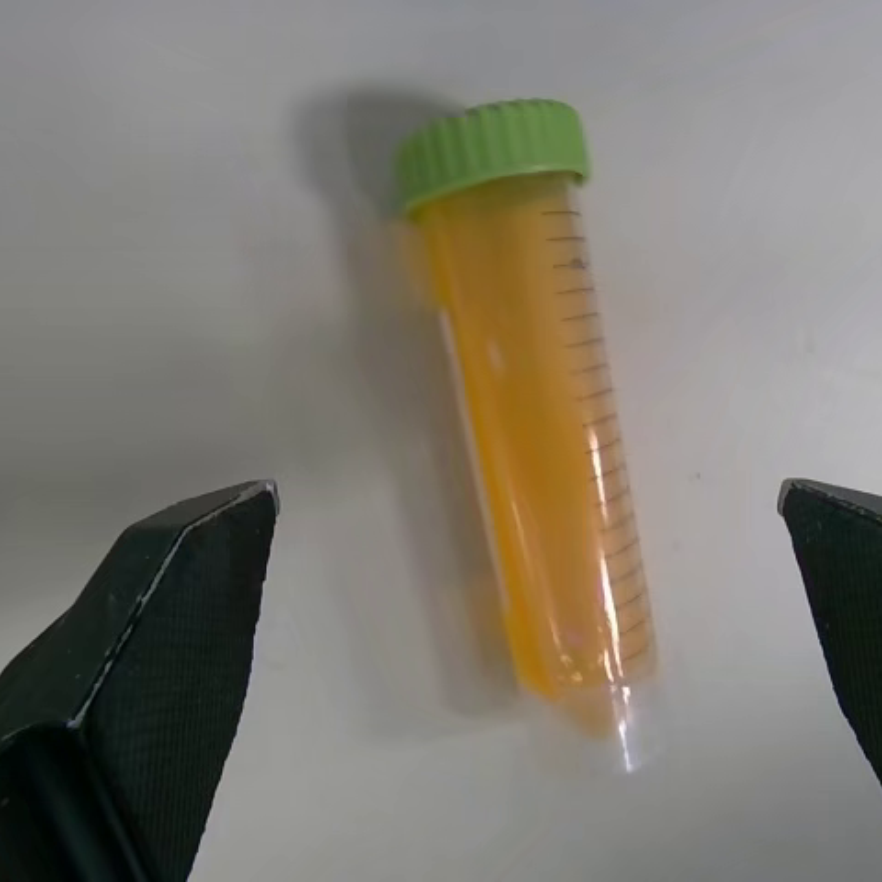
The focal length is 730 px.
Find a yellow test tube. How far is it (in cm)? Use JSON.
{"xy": [491, 173], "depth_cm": 11.9}
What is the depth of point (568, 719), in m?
0.155
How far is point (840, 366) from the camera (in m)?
0.172
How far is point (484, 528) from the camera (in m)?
0.150
